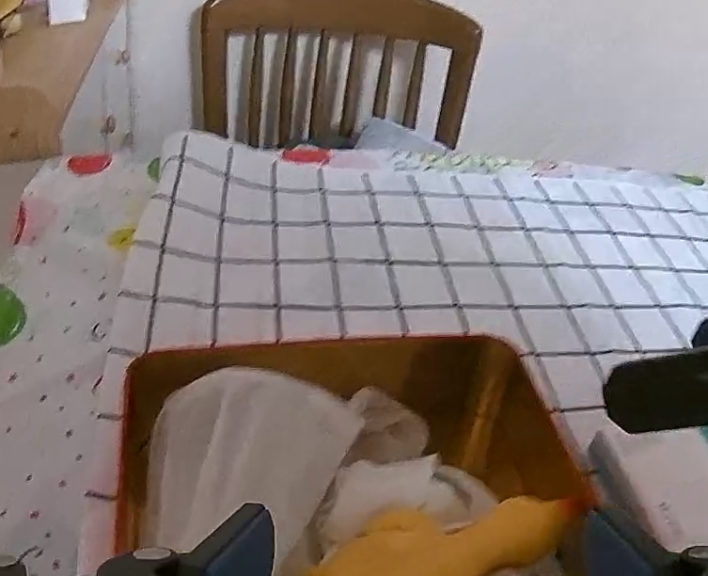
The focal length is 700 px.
Tell me whether the orange metal tin at (511, 381) is closer to the camera than the yellow rubber chicken toy at (427, 572).
no

In this picture, how far from the camera is the spot at pixel (464, 397)? (in centimetres) Round it.
approx. 35 cm

Which one's nearer, the spot at pixel (481, 132) or the spot at pixel (244, 460)?
the spot at pixel (244, 460)

What distance is the spot at pixel (197, 273) from the camera at? (in centimetres) Round it.
approx. 45 cm

So is the spot at pixel (121, 79) further from the camera than 200 cm, would you say?
no

In the actual world, the orange metal tin at (511, 381) is how far from the yellow rubber chicken toy at (427, 572)? (in centimetres) Round it.
approx. 12 cm

